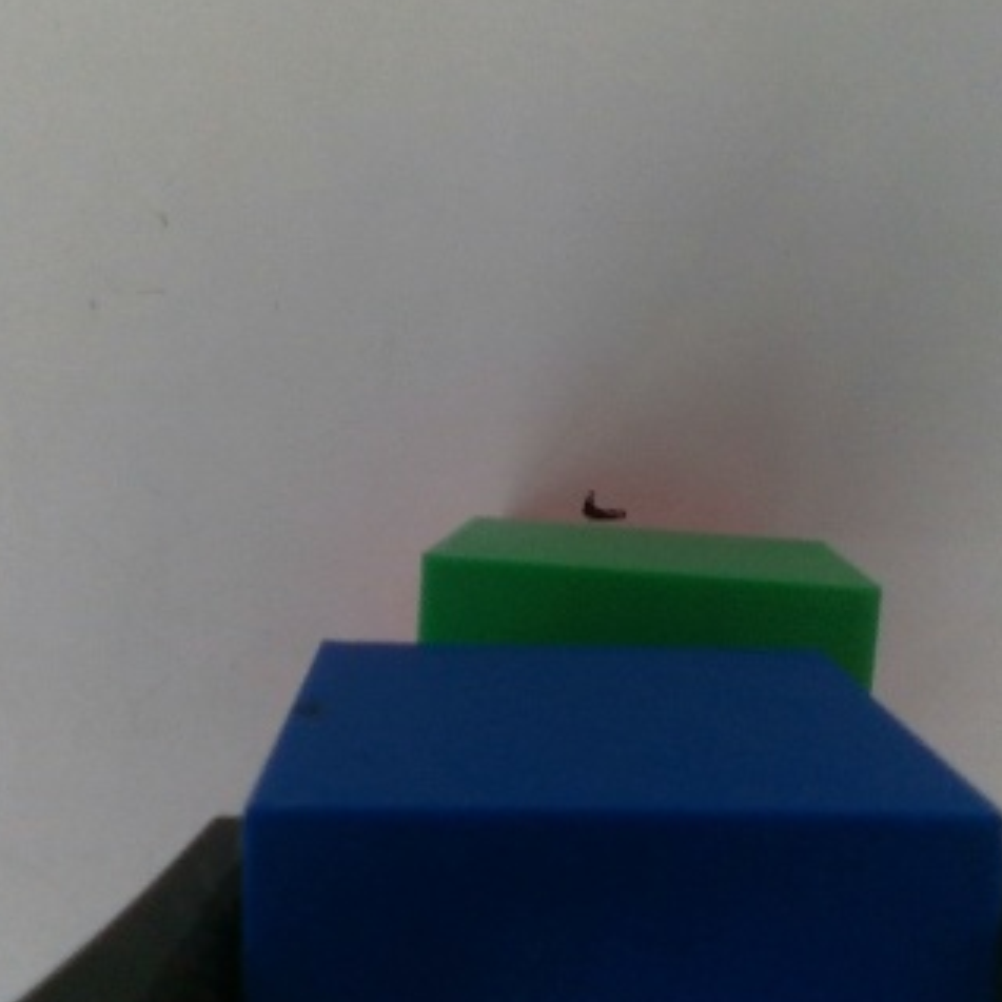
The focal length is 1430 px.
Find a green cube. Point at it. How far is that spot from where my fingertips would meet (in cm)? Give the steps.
Where the fingertips would meet: at (595, 928), depth ≈ 11.9 cm
Green cube: at (532, 583), depth ≈ 16.7 cm
Forward = object depth − fingertip depth = 16.7 − 11.9 = 4.8 cm
Right of the fingertips ≈ -0.5 cm
Down from the fingertips ≈ -2.7 cm
Distance = √(forward² + right² + down²) = √(4.8² + (-0.5)² + (-2.7)²) = 5.5 cm
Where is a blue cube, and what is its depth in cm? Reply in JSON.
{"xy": [624, 867], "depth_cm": 10.1}
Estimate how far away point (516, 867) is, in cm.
10.0
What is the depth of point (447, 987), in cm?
10.1
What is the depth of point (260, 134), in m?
0.24
